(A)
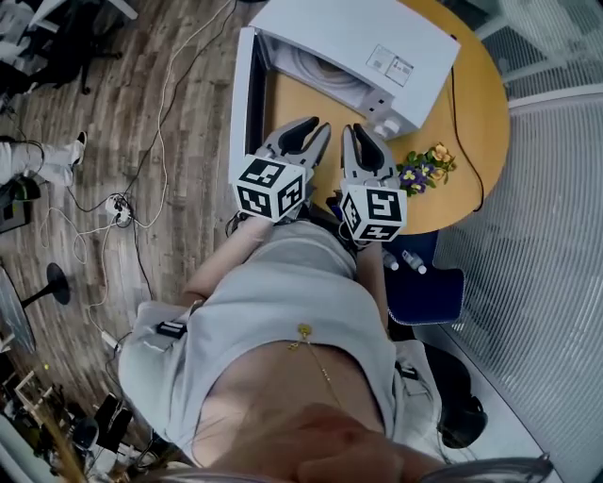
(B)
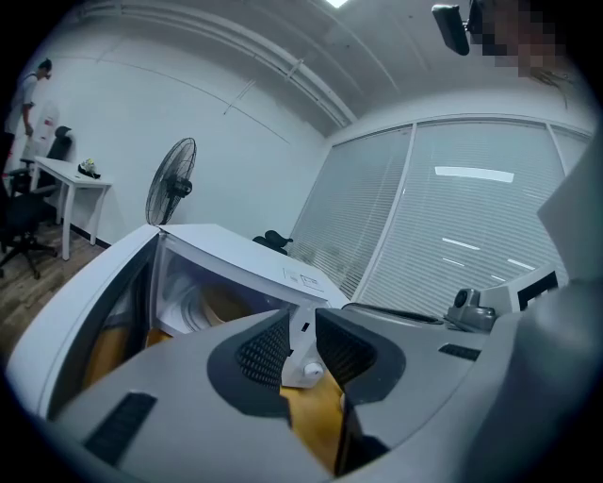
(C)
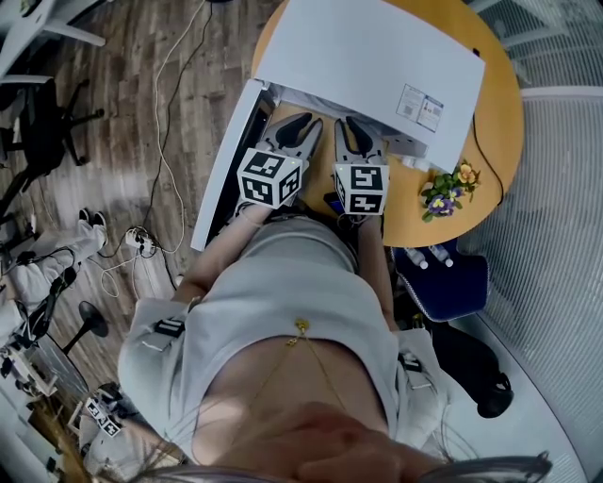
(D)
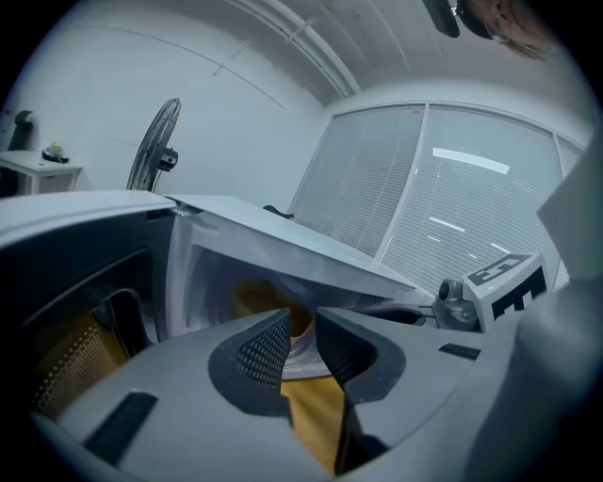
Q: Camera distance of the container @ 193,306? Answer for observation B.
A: around 0.301m
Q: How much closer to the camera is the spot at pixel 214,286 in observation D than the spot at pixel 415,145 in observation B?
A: 0.517m
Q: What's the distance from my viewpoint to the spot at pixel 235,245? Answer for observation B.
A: around 0.327m
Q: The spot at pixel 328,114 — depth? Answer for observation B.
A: around 1.483m
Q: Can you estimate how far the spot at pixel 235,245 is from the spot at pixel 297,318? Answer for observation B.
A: around 0.219m
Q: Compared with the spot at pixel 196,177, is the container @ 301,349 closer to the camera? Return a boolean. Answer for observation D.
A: true
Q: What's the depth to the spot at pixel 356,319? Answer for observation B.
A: around 0.075m
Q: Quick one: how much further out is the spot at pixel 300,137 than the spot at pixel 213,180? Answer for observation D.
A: around 0.275m
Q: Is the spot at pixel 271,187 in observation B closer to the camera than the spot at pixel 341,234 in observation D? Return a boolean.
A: false
